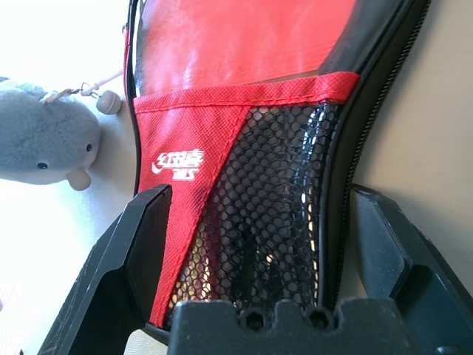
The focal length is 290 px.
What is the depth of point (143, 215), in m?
0.092
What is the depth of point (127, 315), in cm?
8.1
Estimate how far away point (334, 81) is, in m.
0.112
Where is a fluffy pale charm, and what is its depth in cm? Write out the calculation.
Pixel: (43, 136)
Opposite edges: (50, 103), (50, 183)
Apparent size = 183 − 103 = 80 px
Real size ≈ 5.7 cm
Distance = focal length × real size / apparent size = 290 × 5.7 / 80 = 20.7 cm
